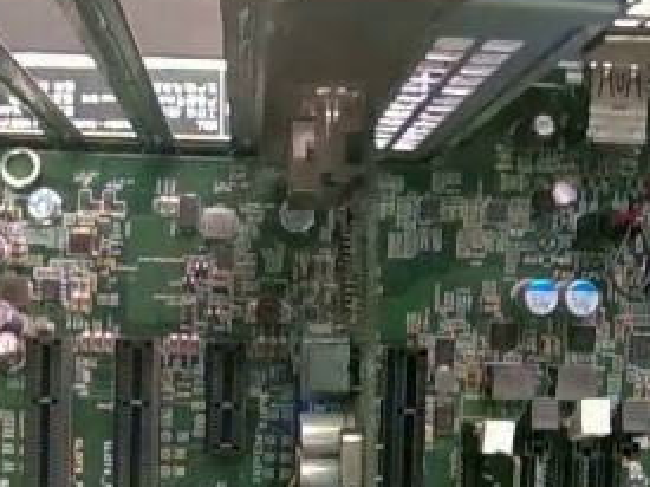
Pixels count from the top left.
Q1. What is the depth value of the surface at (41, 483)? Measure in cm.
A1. about 20.8 cm

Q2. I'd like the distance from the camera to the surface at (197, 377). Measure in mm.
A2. about 214 mm

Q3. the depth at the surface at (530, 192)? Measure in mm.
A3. about 224 mm

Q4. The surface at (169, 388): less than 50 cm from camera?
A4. yes

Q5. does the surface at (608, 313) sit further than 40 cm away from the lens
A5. no

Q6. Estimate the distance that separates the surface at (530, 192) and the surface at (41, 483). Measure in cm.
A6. about 13.3 cm

